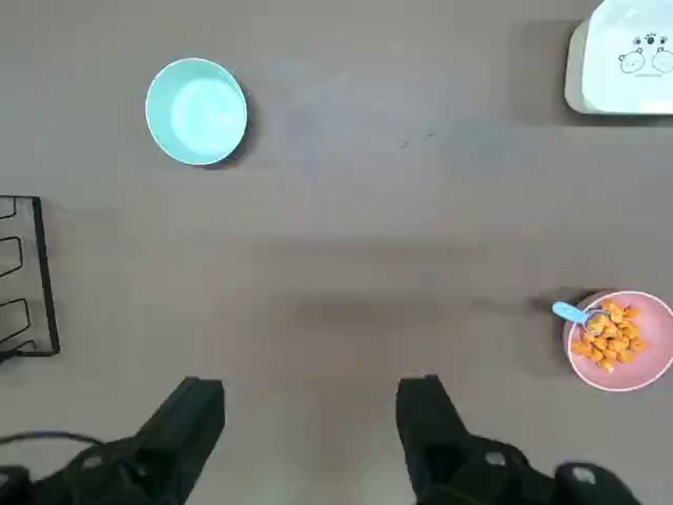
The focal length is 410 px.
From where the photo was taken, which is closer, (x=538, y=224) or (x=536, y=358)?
(x=538, y=224)

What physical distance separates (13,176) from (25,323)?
208 mm

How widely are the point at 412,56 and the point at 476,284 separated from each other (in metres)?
0.304

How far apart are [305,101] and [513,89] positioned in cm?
25.8

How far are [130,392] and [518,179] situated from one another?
62.3cm

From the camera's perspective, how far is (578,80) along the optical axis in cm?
44.7

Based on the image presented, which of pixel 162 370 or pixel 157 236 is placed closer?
pixel 157 236

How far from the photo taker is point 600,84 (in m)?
0.436

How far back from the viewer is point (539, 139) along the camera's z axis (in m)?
0.511

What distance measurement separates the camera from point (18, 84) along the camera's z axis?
511 mm

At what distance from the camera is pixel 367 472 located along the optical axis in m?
0.616

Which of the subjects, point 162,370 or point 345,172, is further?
point 162,370

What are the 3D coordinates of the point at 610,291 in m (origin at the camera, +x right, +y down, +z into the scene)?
(0.342, 0.044, 0.510)

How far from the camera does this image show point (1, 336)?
1.911ft

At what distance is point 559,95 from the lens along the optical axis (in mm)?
499

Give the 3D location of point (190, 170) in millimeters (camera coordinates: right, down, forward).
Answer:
(-194, -112, 529)

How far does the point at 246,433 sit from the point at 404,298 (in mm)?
313

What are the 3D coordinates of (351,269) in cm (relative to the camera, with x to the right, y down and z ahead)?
(1.6, 1.7, 55.1)

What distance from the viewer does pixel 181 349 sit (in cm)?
58.1

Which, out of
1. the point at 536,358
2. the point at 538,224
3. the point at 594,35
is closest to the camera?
the point at 594,35

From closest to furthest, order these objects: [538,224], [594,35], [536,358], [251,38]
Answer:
[594,35] → [251,38] → [538,224] → [536,358]

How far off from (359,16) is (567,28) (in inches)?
9.86

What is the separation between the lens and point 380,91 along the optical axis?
503mm
